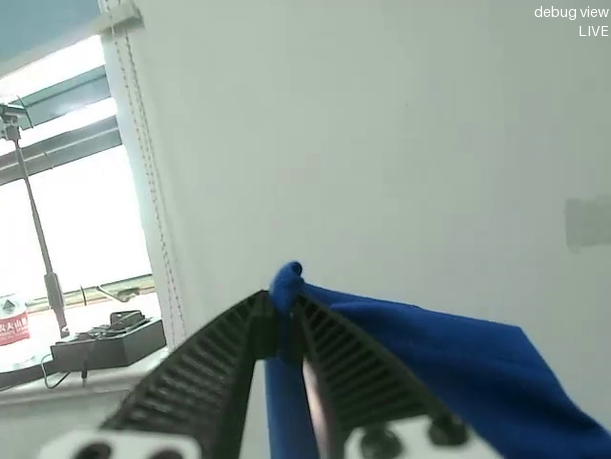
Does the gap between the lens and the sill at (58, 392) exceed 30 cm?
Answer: yes
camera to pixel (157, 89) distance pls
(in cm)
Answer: 64.7 cm
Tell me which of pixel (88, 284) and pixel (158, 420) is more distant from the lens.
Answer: pixel (88, 284)
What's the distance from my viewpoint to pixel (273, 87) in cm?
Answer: 60.4 cm
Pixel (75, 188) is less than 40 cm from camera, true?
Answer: no
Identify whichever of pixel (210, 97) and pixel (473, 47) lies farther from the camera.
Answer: pixel (210, 97)
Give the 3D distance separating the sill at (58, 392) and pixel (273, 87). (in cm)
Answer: 59.0 cm
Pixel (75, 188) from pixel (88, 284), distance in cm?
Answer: 20.8 cm
